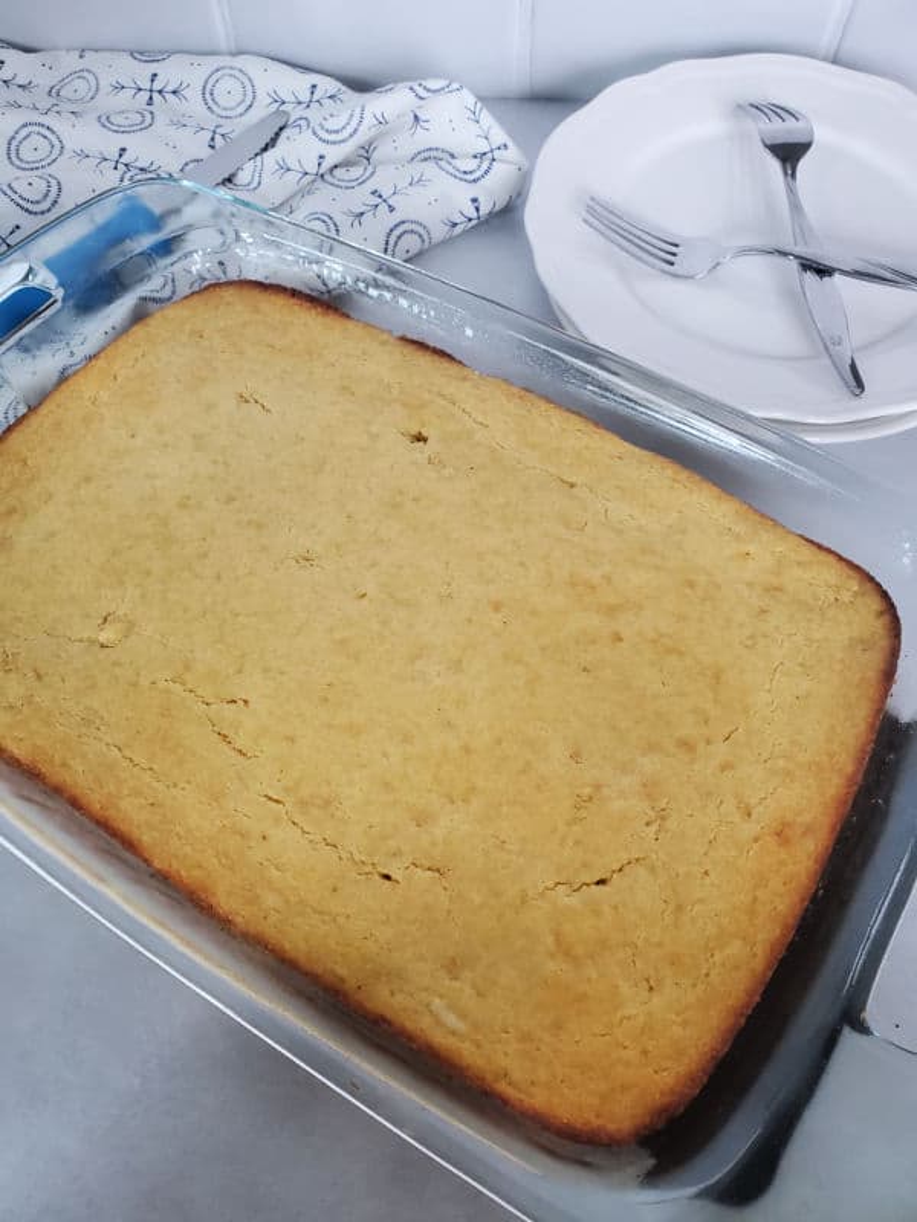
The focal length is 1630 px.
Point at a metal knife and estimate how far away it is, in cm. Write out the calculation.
Position in the image: (145, 217)
Opposite edges: (57, 278), (286, 113)
Apparent size = √((286 − 57)² + (278 − 113)²) = 282 px
Real size ≈ 14.2 cm
Depth = focal length × real size ÷ apparent size = 1630 × 14.2 ÷ 282 = 82.1 cm
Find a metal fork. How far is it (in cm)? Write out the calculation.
Position in the image: (813, 283)
Opposite edges: (771, 103), (853, 393)
Apparent size = √((853 − 771)² + (393 − 103)²) = 301 px
Real size ≈ 16.2 cm
Depth = focal length × real size ÷ apparent size = 1630 × 16.2 ÷ 301 = 87.7 cm
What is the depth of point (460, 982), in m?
0.663
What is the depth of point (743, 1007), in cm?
66.5
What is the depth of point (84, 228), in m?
0.808
